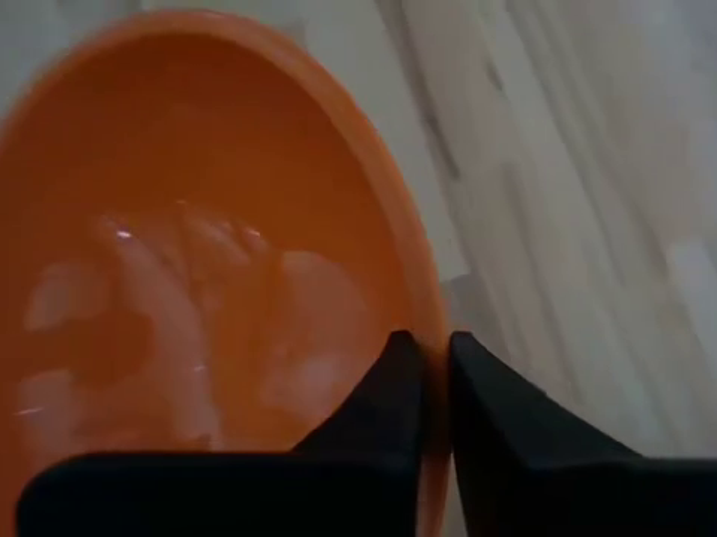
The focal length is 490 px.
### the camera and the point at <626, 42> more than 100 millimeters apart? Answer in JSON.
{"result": true}

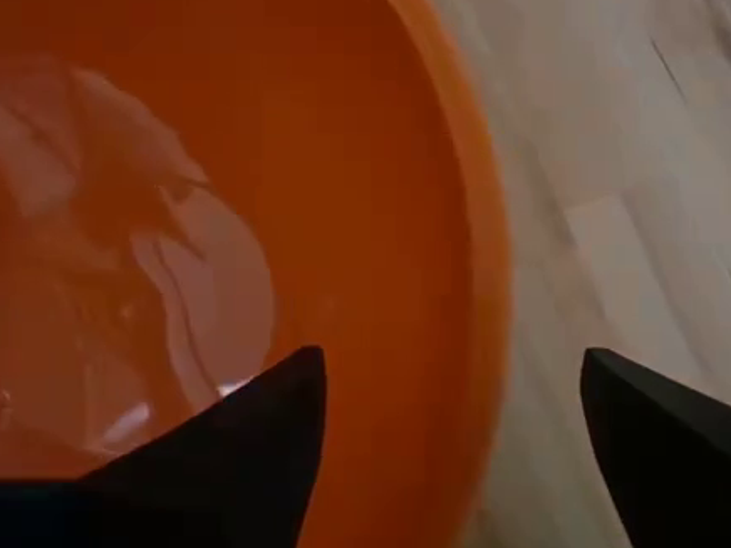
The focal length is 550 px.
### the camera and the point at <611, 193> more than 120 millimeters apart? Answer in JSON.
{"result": true}

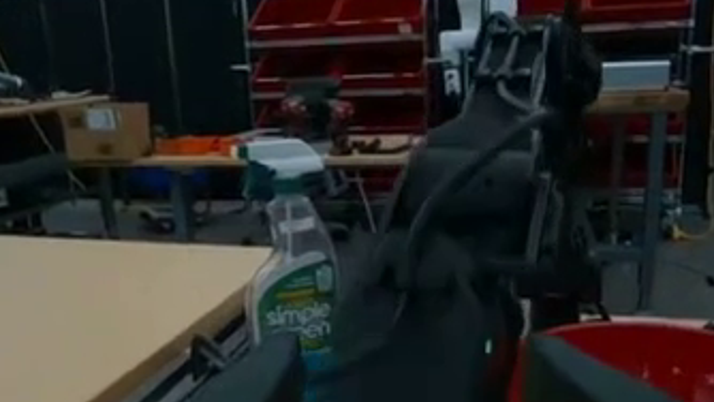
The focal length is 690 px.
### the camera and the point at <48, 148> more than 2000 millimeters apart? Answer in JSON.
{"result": true}

